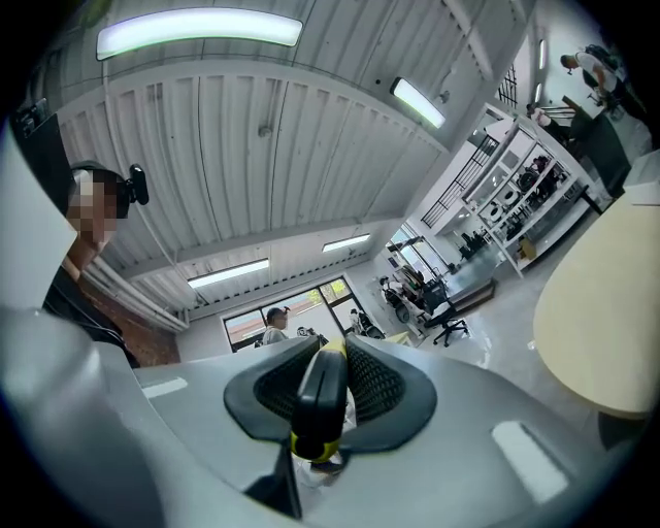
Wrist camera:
- depth of the spot at [386, 134] (metres): 1.8
- the spot at [356, 159] camera distance (metres): 2.0
- estimated 3D distance, the spot at [386, 134] to the spot at [402, 270] (metres): 4.2
- the spot at [362, 137] depth (from camera) (metres): 1.7
- depth to the spot at [465, 331] (metres): 1.9
- distance from camera to the spot at [402, 270] (metres): 5.1
- depth to the spot at [355, 266] (metres): 5.0
- the spot at [365, 283] z distance from camera (metres): 4.8
